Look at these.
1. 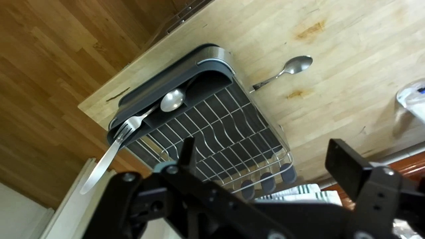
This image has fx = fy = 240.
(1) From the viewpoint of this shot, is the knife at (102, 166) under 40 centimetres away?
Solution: No.
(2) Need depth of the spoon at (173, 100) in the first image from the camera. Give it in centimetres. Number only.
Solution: 45.4
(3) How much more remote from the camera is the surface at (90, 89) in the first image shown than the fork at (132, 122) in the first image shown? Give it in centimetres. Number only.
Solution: 119.1
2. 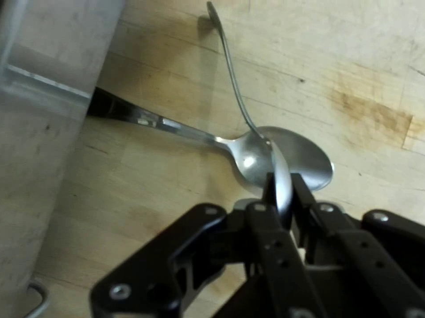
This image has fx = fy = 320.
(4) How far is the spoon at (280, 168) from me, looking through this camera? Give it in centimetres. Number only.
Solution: 16.2
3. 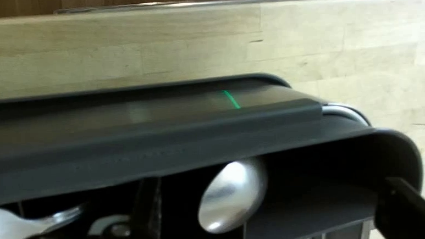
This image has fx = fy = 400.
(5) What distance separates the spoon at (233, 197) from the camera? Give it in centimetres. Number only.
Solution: 17.6
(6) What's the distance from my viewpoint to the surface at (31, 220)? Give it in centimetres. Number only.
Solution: 14.5
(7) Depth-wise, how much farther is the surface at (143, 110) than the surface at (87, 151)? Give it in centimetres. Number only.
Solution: 4.9
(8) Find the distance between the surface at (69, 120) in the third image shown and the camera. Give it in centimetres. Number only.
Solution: 20.5
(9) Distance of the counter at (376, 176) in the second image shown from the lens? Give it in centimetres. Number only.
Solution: 22.1
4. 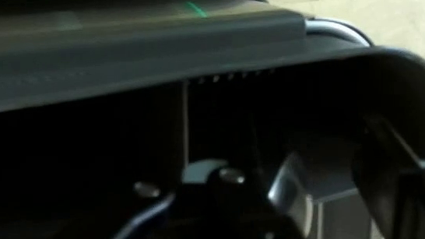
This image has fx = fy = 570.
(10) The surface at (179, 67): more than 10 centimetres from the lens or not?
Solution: Yes.
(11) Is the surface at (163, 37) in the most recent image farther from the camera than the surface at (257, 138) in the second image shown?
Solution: No.
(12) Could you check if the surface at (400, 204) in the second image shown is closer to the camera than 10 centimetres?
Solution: No.
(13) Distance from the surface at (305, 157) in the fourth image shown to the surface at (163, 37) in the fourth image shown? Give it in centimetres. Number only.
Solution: 7.8
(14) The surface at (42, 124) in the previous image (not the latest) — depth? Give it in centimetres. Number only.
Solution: 20.0
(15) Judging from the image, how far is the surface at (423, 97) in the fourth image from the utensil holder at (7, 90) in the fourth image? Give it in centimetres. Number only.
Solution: 14.3
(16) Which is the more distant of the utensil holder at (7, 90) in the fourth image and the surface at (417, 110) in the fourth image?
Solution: surface at (417, 110) in the fourth image
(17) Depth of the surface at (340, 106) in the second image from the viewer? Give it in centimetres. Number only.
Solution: 22.2
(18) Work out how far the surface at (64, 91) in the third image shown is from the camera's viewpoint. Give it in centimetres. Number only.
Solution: 27.7
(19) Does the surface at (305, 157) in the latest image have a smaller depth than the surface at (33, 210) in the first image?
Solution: Yes.
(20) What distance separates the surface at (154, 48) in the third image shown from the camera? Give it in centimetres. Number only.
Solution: 29.6
